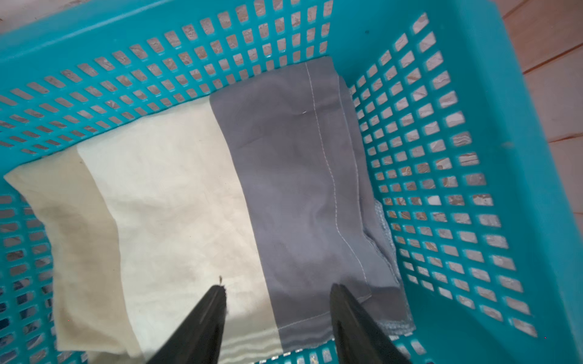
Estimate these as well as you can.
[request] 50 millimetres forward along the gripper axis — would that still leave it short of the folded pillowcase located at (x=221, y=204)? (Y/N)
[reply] Y
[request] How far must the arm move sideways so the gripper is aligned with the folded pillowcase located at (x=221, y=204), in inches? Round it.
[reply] 2 inches to the left
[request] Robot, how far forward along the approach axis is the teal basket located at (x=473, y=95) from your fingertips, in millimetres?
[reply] 42 millimetres
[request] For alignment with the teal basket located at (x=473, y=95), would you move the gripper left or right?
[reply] Right
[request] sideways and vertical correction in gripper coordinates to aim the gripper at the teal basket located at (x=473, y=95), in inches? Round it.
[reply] 4 inches to the right / 3 inches up
